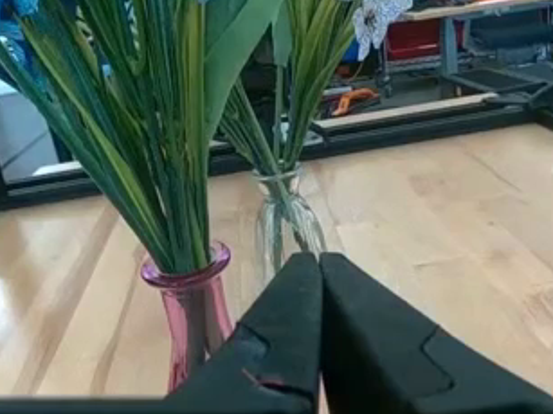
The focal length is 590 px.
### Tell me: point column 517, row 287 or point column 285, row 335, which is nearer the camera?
point column 285, row 335

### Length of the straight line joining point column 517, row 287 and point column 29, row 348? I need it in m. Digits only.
0.367

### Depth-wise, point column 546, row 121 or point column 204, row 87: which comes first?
point column 204, row 87

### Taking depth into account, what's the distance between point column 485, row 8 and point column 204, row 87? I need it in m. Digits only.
3.131

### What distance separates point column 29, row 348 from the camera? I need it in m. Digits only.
0.446

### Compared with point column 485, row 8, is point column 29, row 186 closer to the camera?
yes

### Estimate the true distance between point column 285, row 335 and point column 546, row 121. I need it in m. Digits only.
0.749

